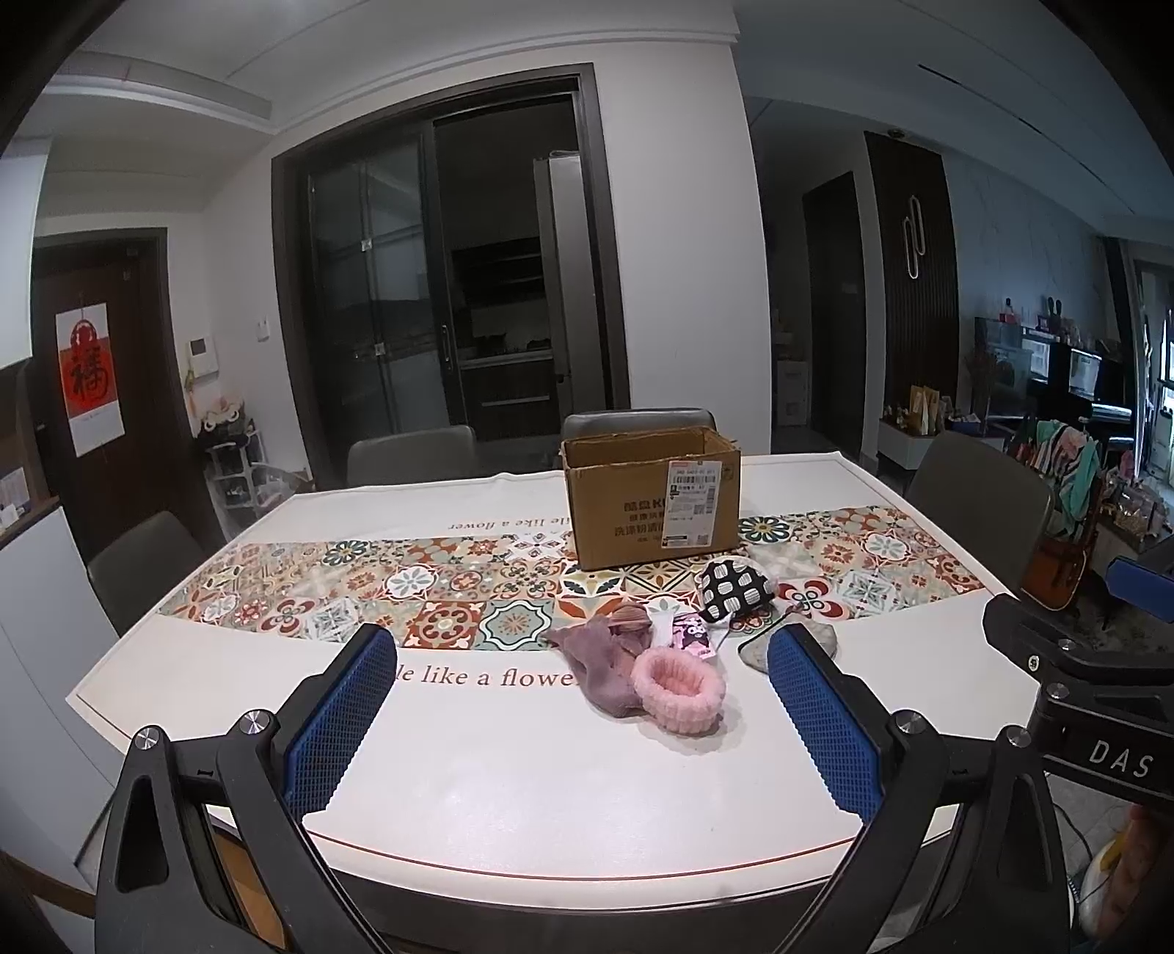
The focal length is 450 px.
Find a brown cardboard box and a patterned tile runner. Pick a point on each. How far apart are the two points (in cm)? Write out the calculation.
Brown cardboard box: at (617, 475), depth ≈ 55.9 cm
Patterned tile runner: at (862, 561), depth ≈ 54.3 cm
Offset in the image plane ≈ 36.9 cm
Depth offset = 55.9 − 54.3 = 1.6 cm
Straight-line distance = √(offset in the image plane² + depth offset²) = √(36.9² + 1.6²) = 36.9 cm
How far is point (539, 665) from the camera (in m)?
0.45
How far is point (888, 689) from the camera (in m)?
0.34
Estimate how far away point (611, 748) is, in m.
0.35
